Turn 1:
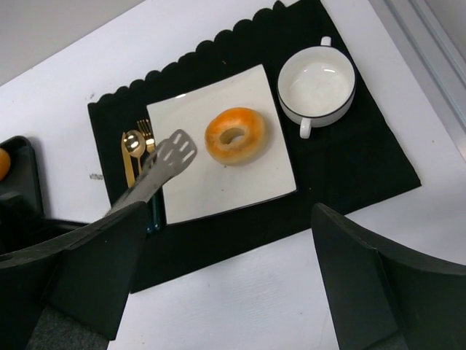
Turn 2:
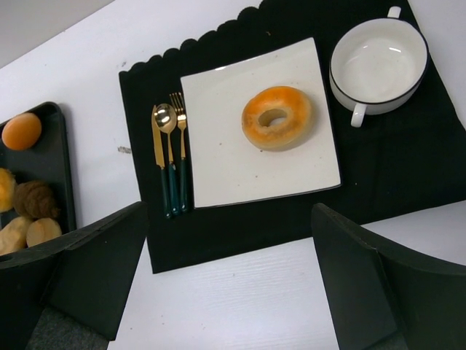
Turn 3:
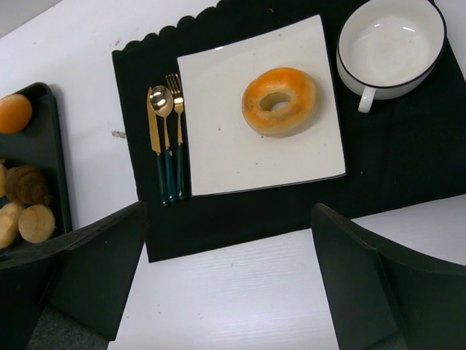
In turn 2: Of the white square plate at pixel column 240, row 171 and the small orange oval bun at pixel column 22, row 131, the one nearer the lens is the white square plate.
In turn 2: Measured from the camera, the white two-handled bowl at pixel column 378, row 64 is 36.2 centimetres away.
